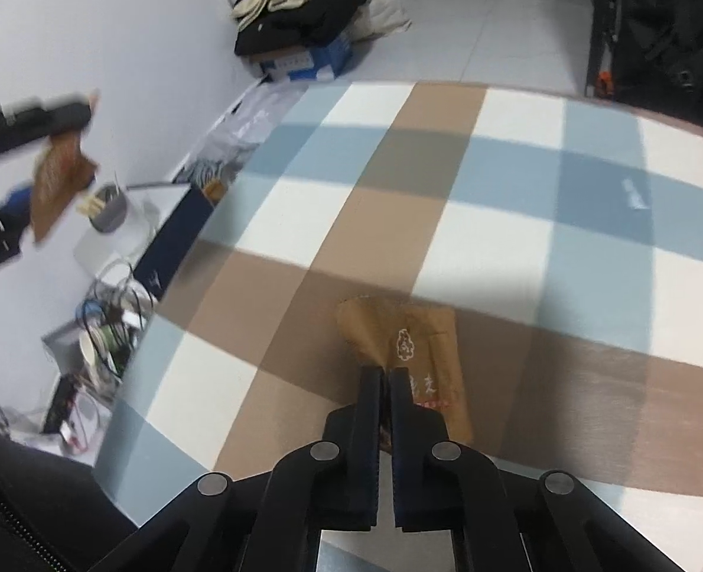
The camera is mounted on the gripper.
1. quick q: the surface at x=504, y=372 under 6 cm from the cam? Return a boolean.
False
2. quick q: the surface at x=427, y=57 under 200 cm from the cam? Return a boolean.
True
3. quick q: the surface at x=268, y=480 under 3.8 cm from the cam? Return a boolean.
False
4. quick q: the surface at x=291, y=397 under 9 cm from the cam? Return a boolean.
False
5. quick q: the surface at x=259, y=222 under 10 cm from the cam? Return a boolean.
False
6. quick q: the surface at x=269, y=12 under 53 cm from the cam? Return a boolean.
False
